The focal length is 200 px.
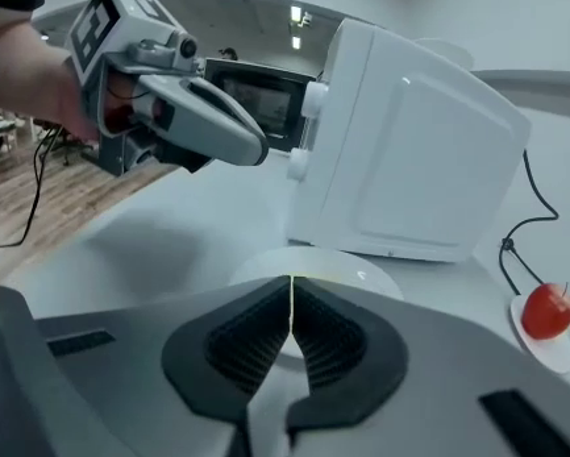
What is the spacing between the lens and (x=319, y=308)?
0.288 feet

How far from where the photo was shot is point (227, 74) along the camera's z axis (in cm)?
47.4

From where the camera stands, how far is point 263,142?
0.146m

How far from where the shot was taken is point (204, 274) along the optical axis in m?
0.207

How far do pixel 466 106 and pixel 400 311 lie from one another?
0.217m

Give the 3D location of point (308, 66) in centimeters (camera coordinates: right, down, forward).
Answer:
(50.0, -353.3, 343.4)

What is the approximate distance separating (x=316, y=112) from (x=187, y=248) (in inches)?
8.25

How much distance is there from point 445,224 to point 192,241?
1.068 ft

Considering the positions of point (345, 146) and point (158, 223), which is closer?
point (345, 146)

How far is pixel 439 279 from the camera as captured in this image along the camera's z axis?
0.258 m

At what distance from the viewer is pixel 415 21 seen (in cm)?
114.5

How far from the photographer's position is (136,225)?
0.228m

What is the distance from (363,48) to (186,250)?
27.5 cm

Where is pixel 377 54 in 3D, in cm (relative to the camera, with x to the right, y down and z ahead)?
(7.8, -14.3, 11.6)

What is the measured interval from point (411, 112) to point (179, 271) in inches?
11.01

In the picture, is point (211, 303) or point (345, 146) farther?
point (345, 146)

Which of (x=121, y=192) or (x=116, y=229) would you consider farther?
(x=121, y=192)

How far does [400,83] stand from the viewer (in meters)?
0.128

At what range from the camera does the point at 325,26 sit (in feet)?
9.228

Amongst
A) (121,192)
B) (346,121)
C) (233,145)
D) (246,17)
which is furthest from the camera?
(246,17)

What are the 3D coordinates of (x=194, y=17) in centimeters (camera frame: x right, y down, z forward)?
(-221.3, -459.5, 271.9)

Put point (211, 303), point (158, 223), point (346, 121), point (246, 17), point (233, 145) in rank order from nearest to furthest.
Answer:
point (211, 303) < point (233, 145) < point (346, 121) < point (158, 223) < point (246, 17)

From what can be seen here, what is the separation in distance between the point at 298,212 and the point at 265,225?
90mm
